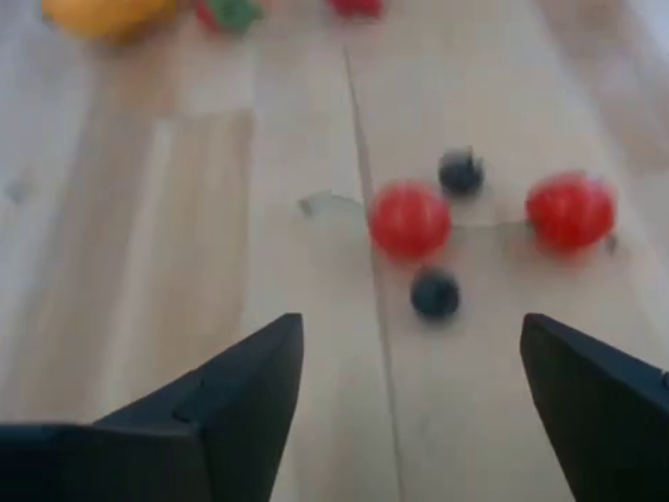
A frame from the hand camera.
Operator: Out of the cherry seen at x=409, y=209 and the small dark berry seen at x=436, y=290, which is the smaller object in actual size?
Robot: the small dark berry
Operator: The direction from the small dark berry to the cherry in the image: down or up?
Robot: up
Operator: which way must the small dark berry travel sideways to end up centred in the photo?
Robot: left
